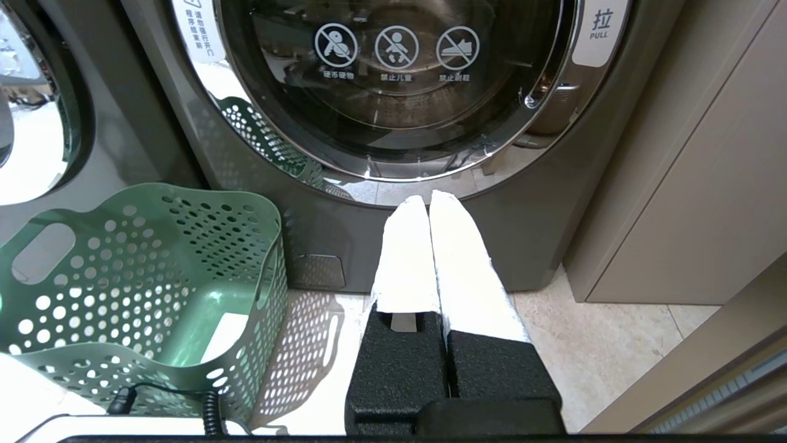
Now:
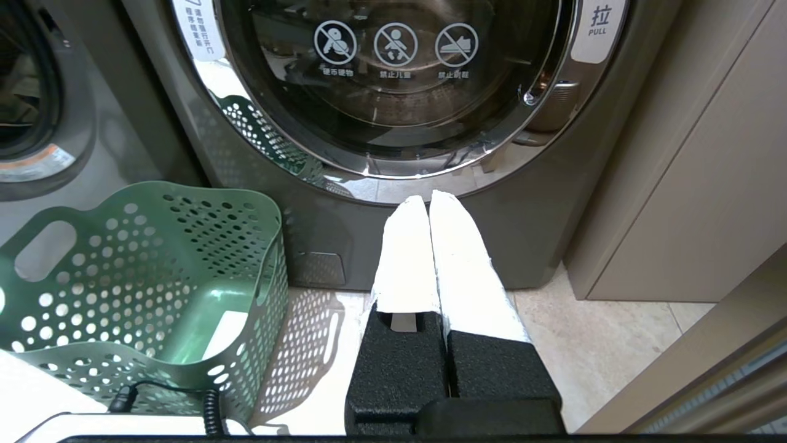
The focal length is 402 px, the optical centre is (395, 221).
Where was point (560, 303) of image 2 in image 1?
[560, 306]
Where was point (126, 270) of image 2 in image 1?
[125, 272]
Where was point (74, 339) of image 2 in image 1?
[72, 341]
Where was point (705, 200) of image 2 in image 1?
[705, 203]
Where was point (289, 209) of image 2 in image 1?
[288, 211]
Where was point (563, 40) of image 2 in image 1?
[564, 43]
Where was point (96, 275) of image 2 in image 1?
[95, 278]
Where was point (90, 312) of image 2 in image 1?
[88, 315]
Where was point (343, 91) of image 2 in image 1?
[343, 93]
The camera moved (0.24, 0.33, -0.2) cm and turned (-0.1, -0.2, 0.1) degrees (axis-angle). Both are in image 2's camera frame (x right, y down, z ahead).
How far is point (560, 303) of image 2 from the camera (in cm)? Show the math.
In image 1: (560, 306)
Lens distortion: small
Corrected for the turn = (560, 306) rotated by (0.1, 0.2, -0.1) degrees = (562, 305)
Parallax in x = 562 - 560 = 2 px, too small to triangulate
Depth by eye ≈ 86.4 cm
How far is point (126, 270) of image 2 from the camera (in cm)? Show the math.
In image 1: (125, 272)
Lens distortion: small
Corrected for the turn = (125, 272) rotated by (0.1, 0.2, -0.1) degrees = (127, 272)
Parallax in y = 272 - 270 = 2 px, too small to triangulate
Depth by eye ≈ 70.2 cm
